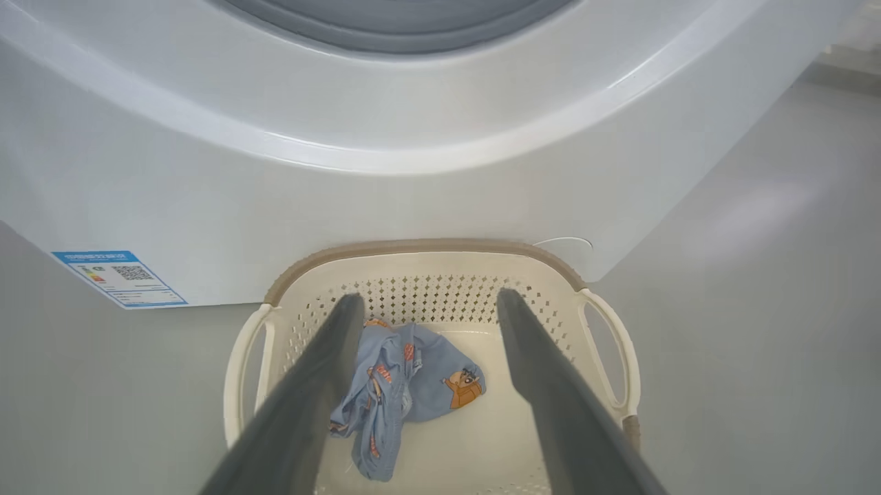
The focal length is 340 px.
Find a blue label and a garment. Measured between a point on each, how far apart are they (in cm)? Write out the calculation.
Blue label: at (117, 278), depth ≈ 32.1 cm
Garment: at (407, 384), depth ≈ 36.5 cm
Gap in the image plane ≈ 30.4 cm
Depth gap = 36.5 − 32.1 = 4.4 cm
Total distance = √(gap in the image plane² + depth gap²) = √(30.4² + 4.4²) = 30.7 cm
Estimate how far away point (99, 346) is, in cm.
38.6
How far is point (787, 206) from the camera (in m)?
0.696
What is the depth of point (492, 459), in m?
0.360
